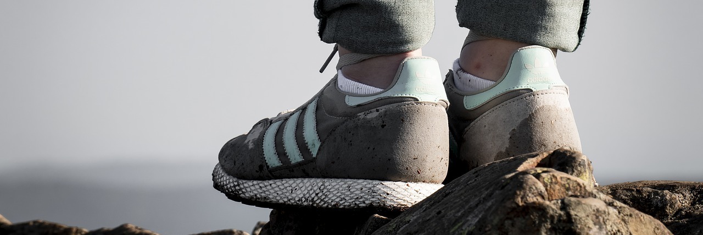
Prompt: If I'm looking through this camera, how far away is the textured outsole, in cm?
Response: about 107.1cm

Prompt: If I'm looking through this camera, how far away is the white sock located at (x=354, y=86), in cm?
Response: about 111.0cm

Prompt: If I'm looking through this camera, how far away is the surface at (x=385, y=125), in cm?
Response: about 105.5cm

